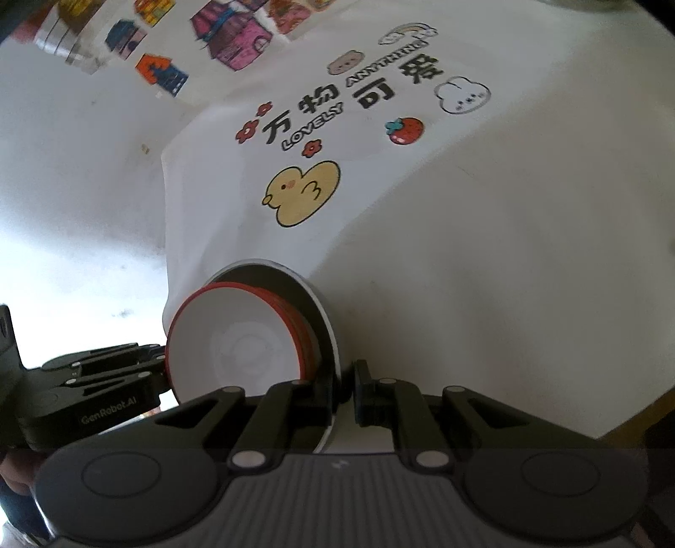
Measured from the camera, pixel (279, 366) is 14.5 cm away.
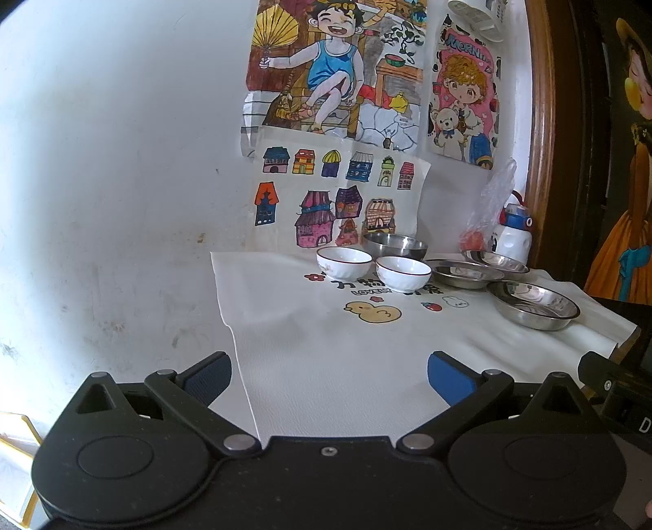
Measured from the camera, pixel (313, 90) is 48.9 cm away.
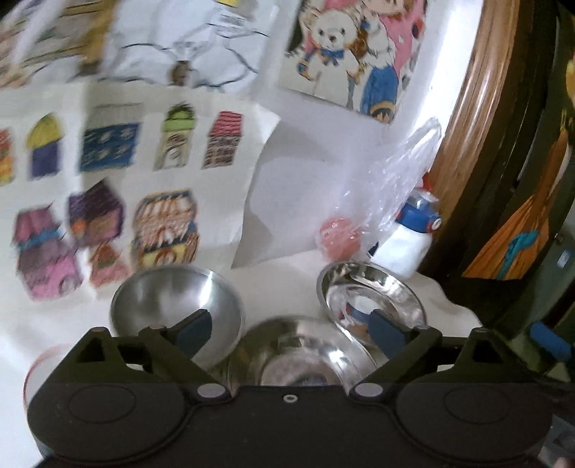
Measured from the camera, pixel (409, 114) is 42.4 cm away.
